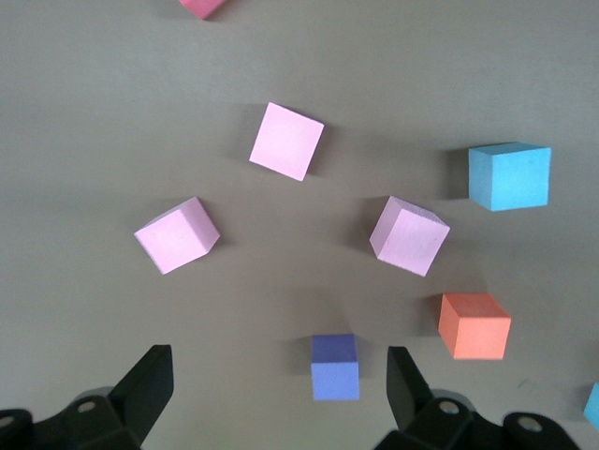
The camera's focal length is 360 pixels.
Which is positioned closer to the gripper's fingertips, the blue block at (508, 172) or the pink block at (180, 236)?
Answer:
The pink block.
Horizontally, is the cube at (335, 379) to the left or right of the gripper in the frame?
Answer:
Right.
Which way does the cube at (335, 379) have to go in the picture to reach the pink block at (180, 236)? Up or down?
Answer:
Up.
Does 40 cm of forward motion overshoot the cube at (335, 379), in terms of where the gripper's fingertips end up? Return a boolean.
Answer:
True
